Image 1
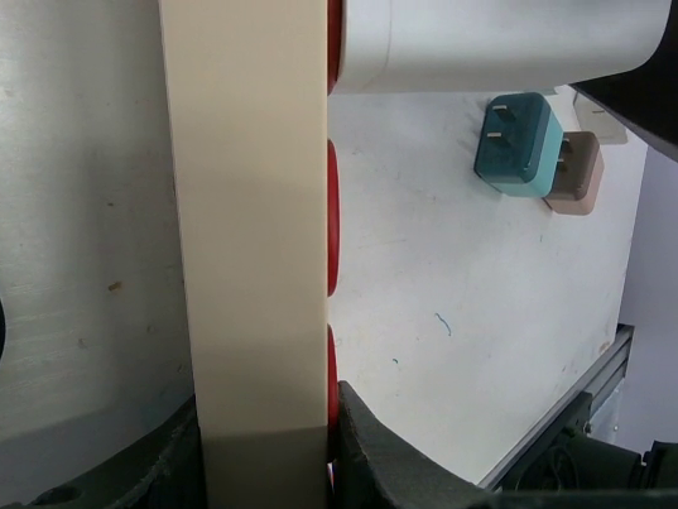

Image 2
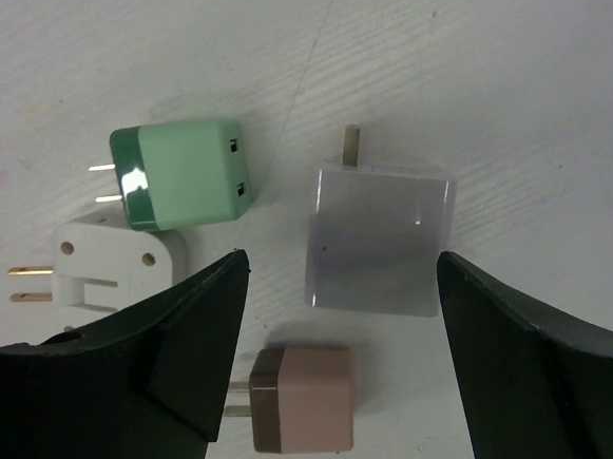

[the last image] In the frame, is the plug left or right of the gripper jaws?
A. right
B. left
B
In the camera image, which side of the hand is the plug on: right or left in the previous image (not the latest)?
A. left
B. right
B
